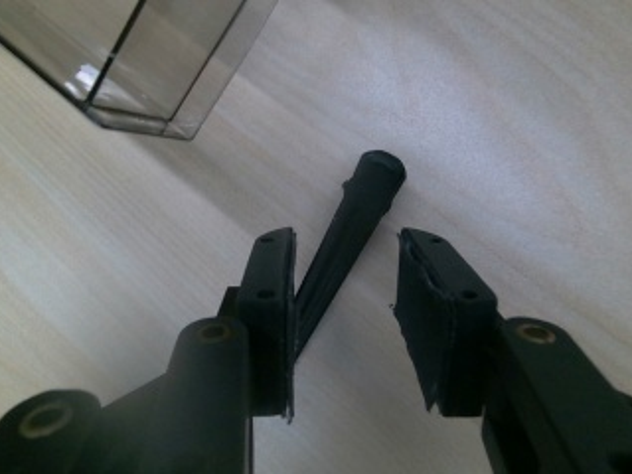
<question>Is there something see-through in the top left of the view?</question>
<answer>Yes, there is.</answer>
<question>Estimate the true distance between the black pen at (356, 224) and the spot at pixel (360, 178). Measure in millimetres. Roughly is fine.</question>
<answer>10</answer>
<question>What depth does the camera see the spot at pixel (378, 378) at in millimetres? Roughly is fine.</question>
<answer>128</answer>
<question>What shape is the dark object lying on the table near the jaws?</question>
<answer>It is a long, thin rod with a slightly thicker end.</answer>
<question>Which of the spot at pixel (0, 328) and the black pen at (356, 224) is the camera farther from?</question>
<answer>spot at pixel (0, 328)</answer>
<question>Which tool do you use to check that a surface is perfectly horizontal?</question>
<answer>A spirit level</answer>
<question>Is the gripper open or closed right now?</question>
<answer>Open</answer>
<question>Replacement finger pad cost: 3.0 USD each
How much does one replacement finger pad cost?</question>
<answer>3.0 USD</answer>
